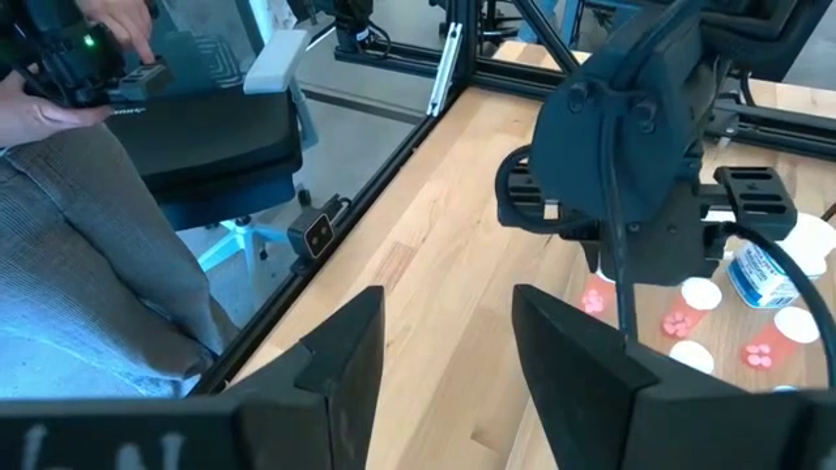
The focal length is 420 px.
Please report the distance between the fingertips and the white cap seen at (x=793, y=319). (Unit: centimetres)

34.2

